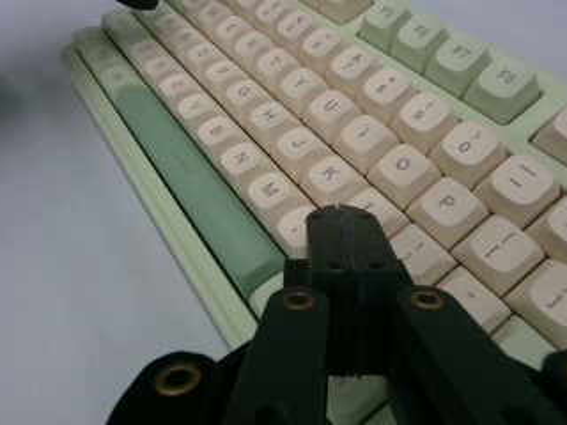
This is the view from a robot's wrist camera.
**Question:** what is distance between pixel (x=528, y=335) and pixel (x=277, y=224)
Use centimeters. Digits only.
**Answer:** 7.5

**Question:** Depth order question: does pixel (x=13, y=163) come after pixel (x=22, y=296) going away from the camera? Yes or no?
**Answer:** yes

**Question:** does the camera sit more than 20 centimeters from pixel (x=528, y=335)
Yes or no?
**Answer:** no

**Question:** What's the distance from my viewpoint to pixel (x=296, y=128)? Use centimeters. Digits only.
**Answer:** 14.3

